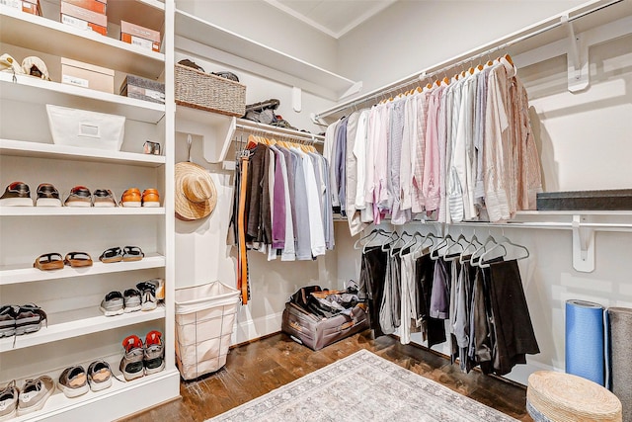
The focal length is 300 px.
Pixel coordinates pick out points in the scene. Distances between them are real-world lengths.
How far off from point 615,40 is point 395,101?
3.58 feet

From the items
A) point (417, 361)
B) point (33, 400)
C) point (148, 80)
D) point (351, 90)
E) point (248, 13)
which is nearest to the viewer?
point (33, 400)

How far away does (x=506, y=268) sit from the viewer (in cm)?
161

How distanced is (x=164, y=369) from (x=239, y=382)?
437mm

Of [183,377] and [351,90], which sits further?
[351,90]

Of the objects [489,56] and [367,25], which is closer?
[489,56]

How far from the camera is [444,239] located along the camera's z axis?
2033 mm

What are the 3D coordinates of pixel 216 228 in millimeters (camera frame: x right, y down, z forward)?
(-741, 133, 2236)

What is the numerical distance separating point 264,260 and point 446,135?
1.67 metres

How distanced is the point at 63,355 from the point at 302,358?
4.56 ft

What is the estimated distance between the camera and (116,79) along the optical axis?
182cm

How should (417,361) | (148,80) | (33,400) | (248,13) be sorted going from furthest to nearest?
(248,13) → (417,361) → (148,80) → (33,400)

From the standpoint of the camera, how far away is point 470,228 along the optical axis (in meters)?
2.05

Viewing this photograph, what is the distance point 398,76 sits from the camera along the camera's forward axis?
2541mm

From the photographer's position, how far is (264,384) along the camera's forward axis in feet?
5.86

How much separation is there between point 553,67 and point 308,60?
6.43 ft

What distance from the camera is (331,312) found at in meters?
2.42

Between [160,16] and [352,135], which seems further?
[352,135]

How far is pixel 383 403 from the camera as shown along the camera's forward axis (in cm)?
159

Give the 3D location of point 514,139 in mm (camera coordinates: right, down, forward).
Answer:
(1038, -371, 1562)

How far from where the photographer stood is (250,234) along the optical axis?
1.98m

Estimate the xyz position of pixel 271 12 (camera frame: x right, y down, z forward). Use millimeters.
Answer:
(-390, -1723, 2600)

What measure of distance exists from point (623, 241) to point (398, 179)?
114 centimetres
